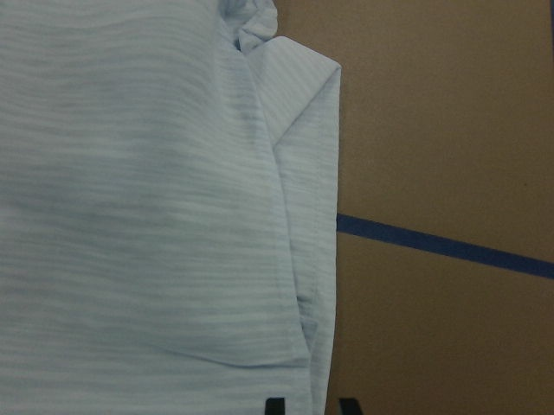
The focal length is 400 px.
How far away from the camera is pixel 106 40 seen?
7.61 inches

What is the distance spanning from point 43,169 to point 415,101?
204 mm

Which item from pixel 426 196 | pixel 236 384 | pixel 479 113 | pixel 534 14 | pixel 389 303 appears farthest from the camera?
pixel 534 14

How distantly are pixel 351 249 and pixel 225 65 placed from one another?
119mm

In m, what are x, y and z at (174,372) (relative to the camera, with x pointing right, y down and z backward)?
(-0.044, 0.071, -0.172)

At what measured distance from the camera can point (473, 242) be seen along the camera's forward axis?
22.9 centimetres

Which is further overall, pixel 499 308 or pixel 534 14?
pixel 534 14

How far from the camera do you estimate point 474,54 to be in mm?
271

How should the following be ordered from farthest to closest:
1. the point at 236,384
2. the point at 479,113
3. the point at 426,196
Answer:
the point at 479,113, the point at 426,196, the point at 236,384

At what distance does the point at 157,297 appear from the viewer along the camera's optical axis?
172mm

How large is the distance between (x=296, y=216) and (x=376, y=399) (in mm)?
96

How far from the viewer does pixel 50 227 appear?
0.17m

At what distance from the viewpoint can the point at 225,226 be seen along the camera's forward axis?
19.0 cm

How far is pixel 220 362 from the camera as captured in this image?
0.18 metres

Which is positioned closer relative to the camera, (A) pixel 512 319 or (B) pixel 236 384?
(B) pixel 236 384

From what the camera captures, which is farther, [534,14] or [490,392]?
[534,14]

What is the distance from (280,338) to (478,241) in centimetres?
12.9

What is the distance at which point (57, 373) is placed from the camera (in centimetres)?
16.0

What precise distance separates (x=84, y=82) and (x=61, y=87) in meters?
0.01

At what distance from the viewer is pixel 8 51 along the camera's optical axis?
0.18 meters

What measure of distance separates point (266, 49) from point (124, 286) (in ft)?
0.48

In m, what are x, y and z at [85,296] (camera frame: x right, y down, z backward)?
(-0.081, 0.038, -0.167)

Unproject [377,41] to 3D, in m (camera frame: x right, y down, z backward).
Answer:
(0.062, -0.103, -0.249)
